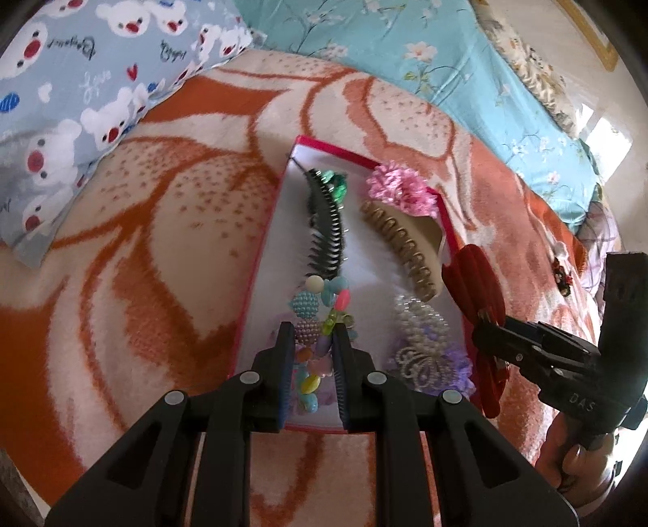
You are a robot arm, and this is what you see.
What depth does the camera see the green clip at (338, 187) at? Roughly is fine.

It's about 257 millimeters away.

How far back from the spot at pixel (167, 359) is the pink flower at (399, 191) along the optical axis? Roughly is fine.

133 millimeters.

Can you estimate how far the black comb at (326, 227) is from the pink flower at (399, 191)? Roughly is fine.

approx 117 millimeters

Depth reading at the red-rimmed tray at (259, 260)? Roughly is fine.

It's 178 millimeters away.

I need to know if the black comb at (326, 227) is closer than 270 millimeters to the camera.

Yep

distance camera the spot at pixel (114, 368)
Roughly is fine.

It's 116 millimeters away.

Guess how far the spot at pixel (412, 159) is from the lens. Roughly is fine.

The spot at pixel (412, 159) sits about 372 millimeters away.

